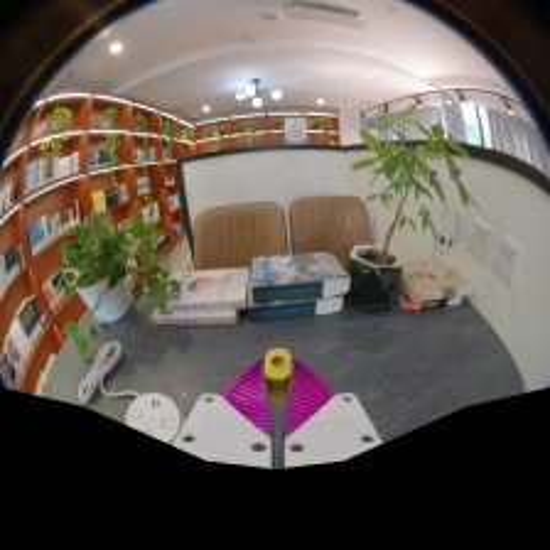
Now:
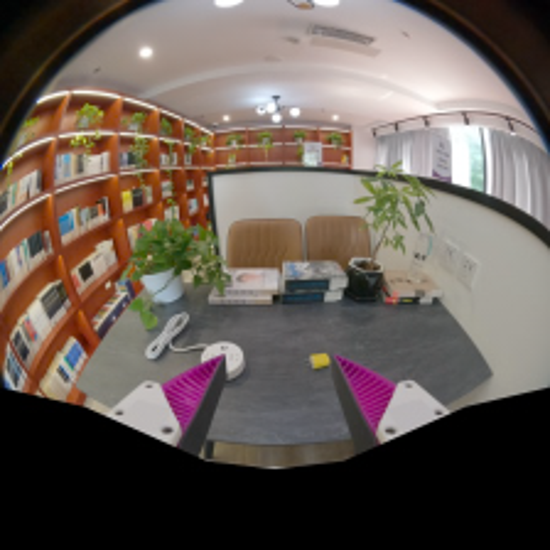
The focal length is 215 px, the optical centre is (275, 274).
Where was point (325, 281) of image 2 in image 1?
[315, 284]
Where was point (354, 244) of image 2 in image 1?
[351, 229]
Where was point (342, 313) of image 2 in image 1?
[344, 332]
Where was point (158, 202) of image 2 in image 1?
[134, 200]
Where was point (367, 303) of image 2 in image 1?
[379, 313]
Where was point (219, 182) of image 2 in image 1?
[190, 169]
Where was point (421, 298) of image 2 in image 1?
[449, 299]
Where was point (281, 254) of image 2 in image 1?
[260, 246]
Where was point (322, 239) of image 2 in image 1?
[311, 225]
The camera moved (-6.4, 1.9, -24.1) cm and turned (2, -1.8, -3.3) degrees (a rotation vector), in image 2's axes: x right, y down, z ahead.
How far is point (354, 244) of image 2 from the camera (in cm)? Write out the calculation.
In image 1: (351, 229)
Lens distortion: small
With the camera's turn undone = (351, 229) rotated by (-2, 1.8, 3.3) degrees = (360, 241)
Shift in x = 360 − 354 = 6 px, too small to triangulate
Depth by eye ≈ 124.9 cm
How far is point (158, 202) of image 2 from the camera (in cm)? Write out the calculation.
In image 1: (134, 200)
Lens distortion: too large to triangulate
Depth by eye ≈ 232.6 cm
